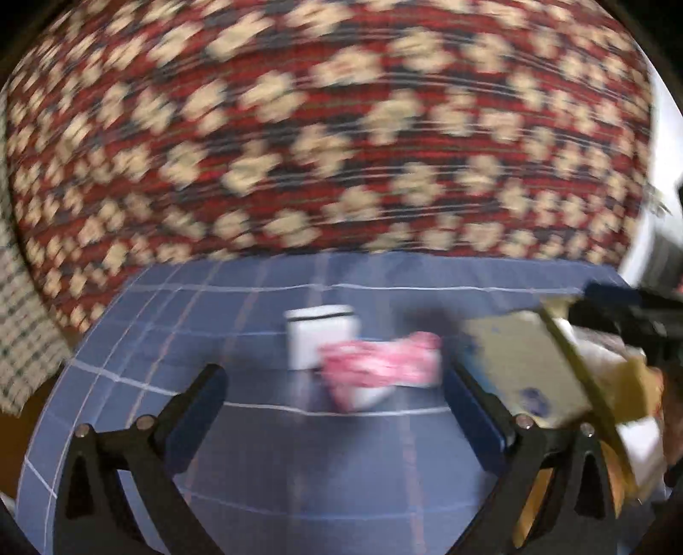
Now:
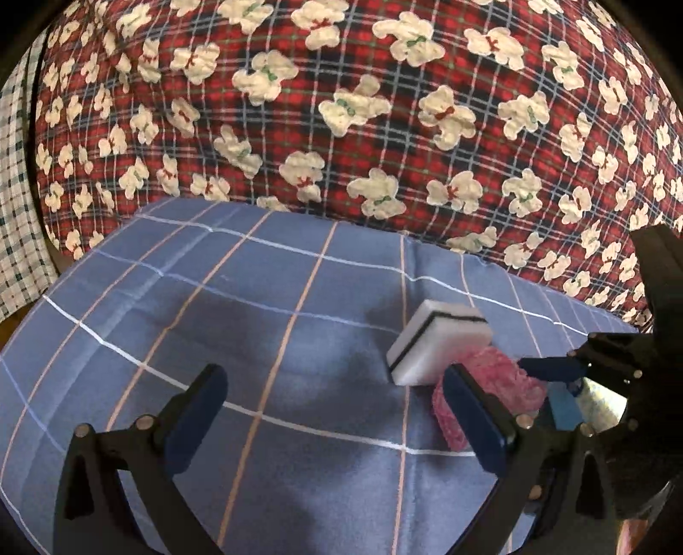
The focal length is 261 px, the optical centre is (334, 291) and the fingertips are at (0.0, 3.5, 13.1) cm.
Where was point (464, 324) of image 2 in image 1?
[328, 320]
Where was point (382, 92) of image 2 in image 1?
[270, 148]
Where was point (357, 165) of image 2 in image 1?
[268, 211]
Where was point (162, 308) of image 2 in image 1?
[154, 349]
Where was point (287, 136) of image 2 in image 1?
[215, 204]
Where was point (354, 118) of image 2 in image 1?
[254, 177]
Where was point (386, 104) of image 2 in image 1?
[276, 157]
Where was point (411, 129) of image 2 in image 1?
[300, 170]
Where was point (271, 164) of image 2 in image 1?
[210, 227]
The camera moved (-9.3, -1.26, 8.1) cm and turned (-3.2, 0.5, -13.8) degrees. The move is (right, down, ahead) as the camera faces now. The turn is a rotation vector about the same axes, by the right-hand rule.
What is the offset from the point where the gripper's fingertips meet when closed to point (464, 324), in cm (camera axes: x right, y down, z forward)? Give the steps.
In image 1: (328, 320)
Lens distortion: too large to triangulate
Depth ≈ 13.7 cm
Right of the camera ≈ 7.5 cm
Down from the camera ≈ 1.9 cm
From the fingertips = (right, down, depth) − fingertips = (7.5, 1.9, 13.7) − (0.0, 3.5, 13.1) = (7.5, -1.6, 0.6) cm
If I closed now, would that point be between the fingertips? no
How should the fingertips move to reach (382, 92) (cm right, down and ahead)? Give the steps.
In image 1: (270, 148)
Lens distortion: too large to triangulate
Depth ≈ 21.3 cm
Right of the camera ≈ 5.1 cm
Down from the camera ≈ -21.1 cm
From the fingertips = (right, down, depth) − fingertips = (5.1, -21.1, 21.3) − (0.0, 3.5, 13.1) = (5.1, -24.6, 8.2) cm
If I closed now, would that point be between the fingertips? no
